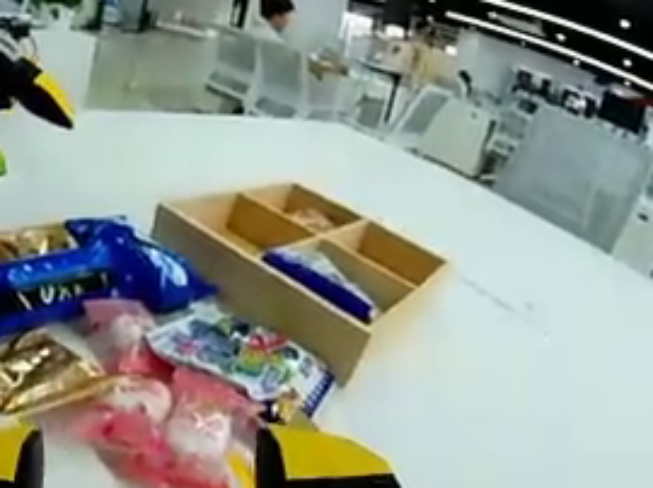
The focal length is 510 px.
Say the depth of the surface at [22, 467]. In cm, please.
7.8 cm, roughly.
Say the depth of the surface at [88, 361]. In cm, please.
24.4 cm, roughly.
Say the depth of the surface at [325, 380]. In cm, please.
32.1 cm, roughly.
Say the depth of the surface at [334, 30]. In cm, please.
522.9 cm, roughly.
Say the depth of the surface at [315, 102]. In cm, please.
322.4 cm, roughly.
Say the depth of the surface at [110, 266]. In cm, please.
30.6 cm, roughly.
